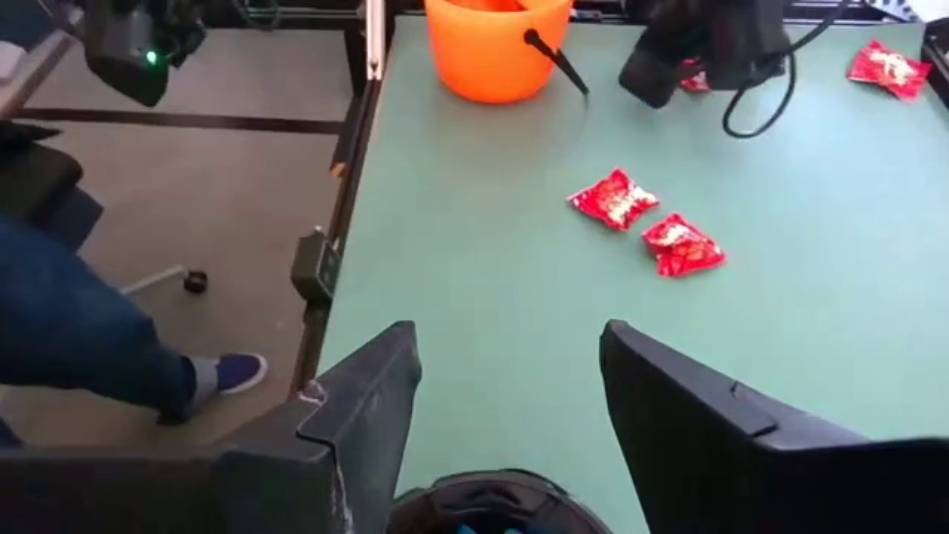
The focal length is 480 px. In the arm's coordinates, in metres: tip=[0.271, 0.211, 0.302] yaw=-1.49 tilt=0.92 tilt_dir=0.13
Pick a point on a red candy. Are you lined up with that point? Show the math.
Red candy: at (614, 200)
Spot straight below the gripper: (510, 504)
Gap right in the image ≈ 0.122 m
Gap up in the image ≈ 0.295 m
Image right, in the arm's axes = (cos(yaw), sin(yaw)) = (cos(-1.49), sin(-1.49)) = (0.081, -0.997)
Image up, in the arm's axes = (-sin(yaw), cos(yaw)) = (0.997, 0.081)
Move = gap right × image right + gap up × image up = 0.122 × (0.081, -0.997) + 0.295 × (0.997, 0.081) = (0.304, -0.098) m
Target = tip + move = (0.271, 0.211) + (0.304, -0.098) = (0.575, 0.113) m
Length of the move = √(0.304² + (-0.098)²) = 0.319 m
Lined up (within 0.02 m)? 0.319 ≥ 0.02, so no
